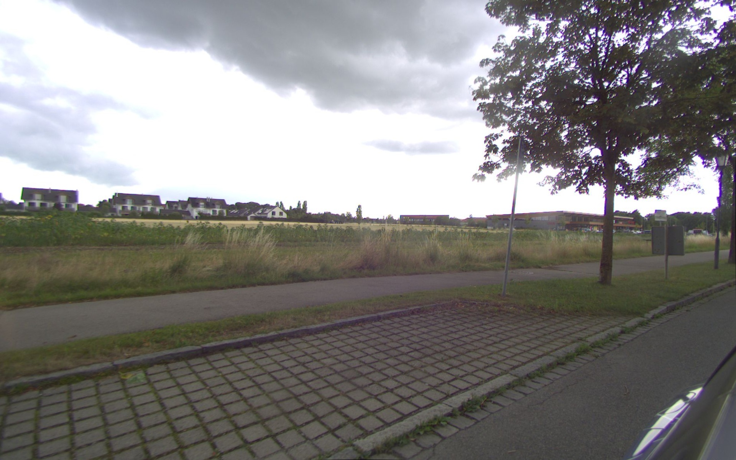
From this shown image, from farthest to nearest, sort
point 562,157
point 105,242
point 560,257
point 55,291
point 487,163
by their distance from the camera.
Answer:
point 105,242
point 560,257
point 487,163
point 562,157
point 55,291

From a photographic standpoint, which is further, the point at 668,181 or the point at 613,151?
the point at 668,181

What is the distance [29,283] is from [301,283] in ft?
15.8

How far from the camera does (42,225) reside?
72.9 feet

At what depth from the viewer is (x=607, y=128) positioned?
862cm

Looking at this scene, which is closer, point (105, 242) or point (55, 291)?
point (55, 291)

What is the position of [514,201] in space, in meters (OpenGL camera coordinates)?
(2.89, 0.43, -7.26)

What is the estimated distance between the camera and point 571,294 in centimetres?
735

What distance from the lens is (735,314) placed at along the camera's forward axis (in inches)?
261

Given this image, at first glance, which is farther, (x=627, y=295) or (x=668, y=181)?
(x=668, y=181)

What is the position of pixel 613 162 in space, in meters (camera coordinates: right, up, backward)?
(6.66, 1.62, -10.12)

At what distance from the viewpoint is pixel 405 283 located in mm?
8245

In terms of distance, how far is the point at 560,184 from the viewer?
411 inches

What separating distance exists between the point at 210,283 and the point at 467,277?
6.01 meters

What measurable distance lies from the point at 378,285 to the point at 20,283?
6508mm

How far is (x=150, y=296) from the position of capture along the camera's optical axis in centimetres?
651

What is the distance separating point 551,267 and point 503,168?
5917mm

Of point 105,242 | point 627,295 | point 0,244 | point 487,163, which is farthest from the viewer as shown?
point 105,242

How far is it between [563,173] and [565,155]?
192cm

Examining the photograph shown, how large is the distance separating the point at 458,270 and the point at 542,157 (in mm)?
3874

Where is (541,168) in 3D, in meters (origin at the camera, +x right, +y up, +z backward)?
(4.62, 1.42, -9.87)

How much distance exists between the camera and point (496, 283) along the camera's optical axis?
842 cm

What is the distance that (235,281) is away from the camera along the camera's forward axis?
7.83 meters
